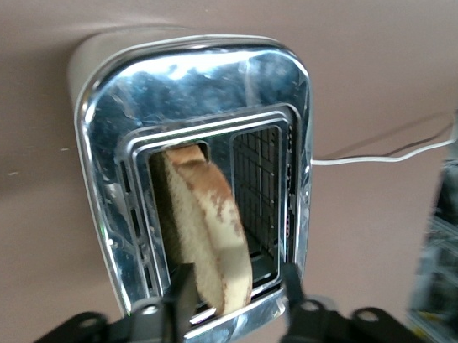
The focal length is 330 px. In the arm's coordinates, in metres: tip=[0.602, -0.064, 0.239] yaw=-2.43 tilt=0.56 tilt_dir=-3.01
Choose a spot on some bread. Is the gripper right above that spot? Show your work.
Bread: at (206, 227)
Spot straight below the gripper: (222, 255)
Gap right in the picture ≈ -0.005 m
Gap up in the picture ≈ 0.015 m
Picture right, in the arm's axes = (cos(yaw), sin(yaw)) = (cos(-2.43), sin(-2.43)) = (-0.757, -0.653)
Picture up, in the arm's axes = (-sin(yaw), cos(yaw)) = (0.653, -0.757)
Move = gap right × picture right + gap up × picture up = -0.005 × (-0.757, -0.653) + 0.015 × (0.653, -0.757) = (0.014, -0.008) m
Goal = tip + move = (0.602, -0.064) + (0.014, -0.008) = (0.616, -0.072) m
Distance to move = √(0.014² + (-0.008)²) = 0.016 m
Lined up (within 0.02 m)? 0.016 < 0.02, so yes
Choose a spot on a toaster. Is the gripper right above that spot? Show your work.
Toaster: at (192, 85)
Spot straight below the gripper: (222, 255)
Gap right in the picture ≈ 0.004 m
Gap up in the picture ≈ 0.087 m
Picture right, in the arm's axes = (cos(yaw), sin(yaw)) = (cos(-2.43), sin(-2.43)) = (-0.757, -0.653)
Picture up, in the arm's axes = (-sin(yaw), cos(yaw)) = (0.653, -0.757)
Move = gap right × picture right + gap up × picture up = 0.004 × (-0.757, -0.653) + 0.087 × (0.653, -0.757) = (0.054, -0.068) m
Goal = tip + move = (0.602, -0.064) + (0.054, -0.068) = (0.656, -0.132) m
Distance to move = √(0.054² + (-0.068)²) = 0.087 m
Lined up (within 0.02 m)? 0.087 ≥ 0.02, so no
